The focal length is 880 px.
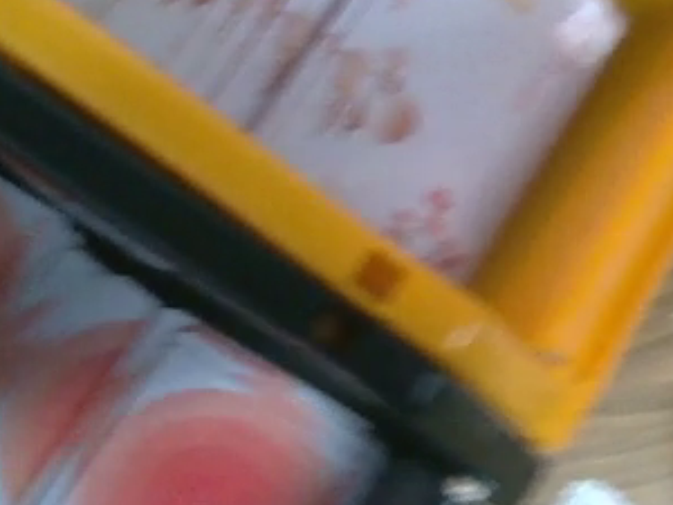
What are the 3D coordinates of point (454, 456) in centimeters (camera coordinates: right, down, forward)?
(2.0, 3.5, 15.1)

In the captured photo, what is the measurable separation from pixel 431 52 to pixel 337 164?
0.114 ft

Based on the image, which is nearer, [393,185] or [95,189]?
[95,189]

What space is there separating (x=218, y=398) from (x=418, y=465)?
46mm

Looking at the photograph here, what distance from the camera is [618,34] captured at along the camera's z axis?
0.212m

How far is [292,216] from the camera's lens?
131 mm

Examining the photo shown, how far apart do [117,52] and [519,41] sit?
4.26 inches

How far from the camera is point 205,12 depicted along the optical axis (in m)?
0.201

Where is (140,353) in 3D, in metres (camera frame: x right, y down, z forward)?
(-0.041, 0.022, 0.195)

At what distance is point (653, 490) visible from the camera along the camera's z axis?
213 mm

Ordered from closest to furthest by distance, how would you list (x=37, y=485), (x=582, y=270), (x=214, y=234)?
(x=214, y=234) → (x=582, y=270) → (x=37, y=485)

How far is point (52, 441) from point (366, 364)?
0.294 feet

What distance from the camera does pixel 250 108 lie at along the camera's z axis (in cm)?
19.9

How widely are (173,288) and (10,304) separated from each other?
0.034 meters

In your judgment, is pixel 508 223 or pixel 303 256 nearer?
pixel 303 256

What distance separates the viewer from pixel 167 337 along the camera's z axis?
19.6cm

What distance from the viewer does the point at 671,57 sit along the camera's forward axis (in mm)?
192

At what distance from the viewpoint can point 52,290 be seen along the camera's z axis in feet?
0.641

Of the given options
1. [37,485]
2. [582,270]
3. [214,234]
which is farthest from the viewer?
[37,485]

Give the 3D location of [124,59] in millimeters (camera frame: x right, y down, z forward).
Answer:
(-30, -27, 130)

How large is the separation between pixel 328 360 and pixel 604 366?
72mm

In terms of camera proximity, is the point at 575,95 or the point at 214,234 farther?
the point at 575,95

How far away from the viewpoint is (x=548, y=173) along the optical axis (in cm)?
20.5
